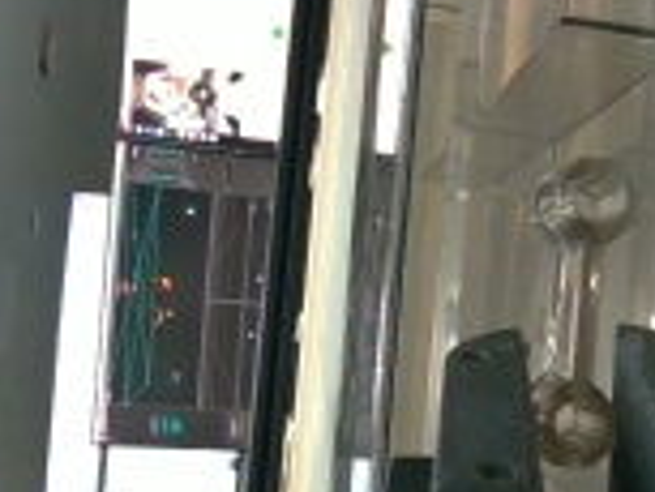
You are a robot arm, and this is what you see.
Q1. If you measured from the camera, would the point at [19, 352] or the point at [181, 344] be closer?
A1. the point at [181, 344]

Q2. How much is the distance from the point at [224, 254] to the point at [181, 344]?
A2. 17 cm

Q3. Find the distance between the point at [233, 79] and the camera.
A3. 175 cm

Q4. How far back from the lens is the point at [169, 49]?
A4. 176 cm

Q5. Compute the norm of the vector from the point at [216, 207] to the point at [233, 79].
A5. 24 cm

Q6. I'd like the distance from the camera to the point at [224, 254].
A6. 167 cm

